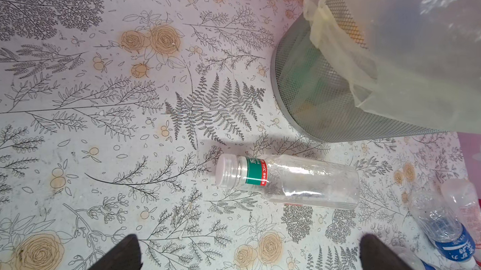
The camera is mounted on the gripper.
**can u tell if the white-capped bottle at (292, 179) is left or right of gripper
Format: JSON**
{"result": "right"}

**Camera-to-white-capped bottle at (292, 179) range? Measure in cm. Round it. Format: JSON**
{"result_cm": 28}

